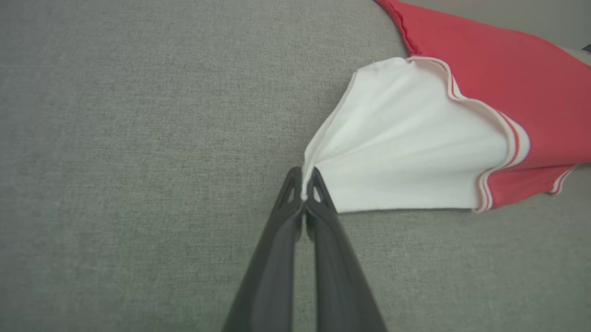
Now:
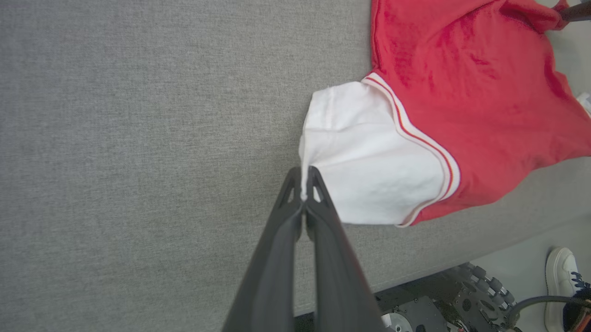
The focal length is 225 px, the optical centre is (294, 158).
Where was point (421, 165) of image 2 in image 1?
moved
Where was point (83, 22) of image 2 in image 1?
[163, 211]
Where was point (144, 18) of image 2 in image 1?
[240, 203]
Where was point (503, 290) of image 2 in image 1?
out of view
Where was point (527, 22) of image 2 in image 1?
out of view
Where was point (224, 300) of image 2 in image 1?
out of view
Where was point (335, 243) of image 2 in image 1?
on the gripper
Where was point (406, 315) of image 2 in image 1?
out of view
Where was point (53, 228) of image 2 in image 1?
out of view
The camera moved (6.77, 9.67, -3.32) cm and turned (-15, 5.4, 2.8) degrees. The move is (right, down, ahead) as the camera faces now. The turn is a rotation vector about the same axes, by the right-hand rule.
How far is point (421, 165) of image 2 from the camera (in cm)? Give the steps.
Match in image 1: it moved, so can't triangulate
Estimated depth: about 15.1 cm
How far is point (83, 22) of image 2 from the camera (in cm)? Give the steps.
Match in image 1: (163, 211)
Lens distortion: too large to triangulate
Estimated depth: about 14.9 cm
